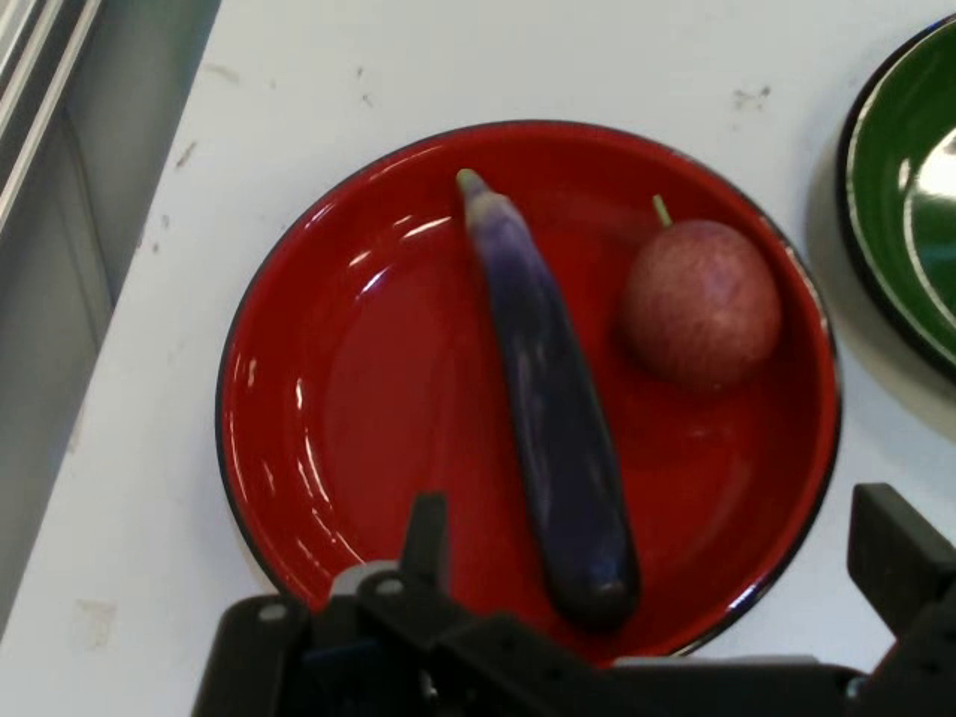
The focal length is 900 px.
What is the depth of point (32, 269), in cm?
59.0
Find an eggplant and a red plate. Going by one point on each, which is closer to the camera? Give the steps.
Eggplant: at (562, 436), depth ≈ 33.6 cm
Red plate: at (363, 399), depth ≈ 39.4 cm
Compare the depths: 33.6 < 39.4
Closer to the camera: eggplant
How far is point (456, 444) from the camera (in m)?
0.38
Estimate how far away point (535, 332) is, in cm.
35.7
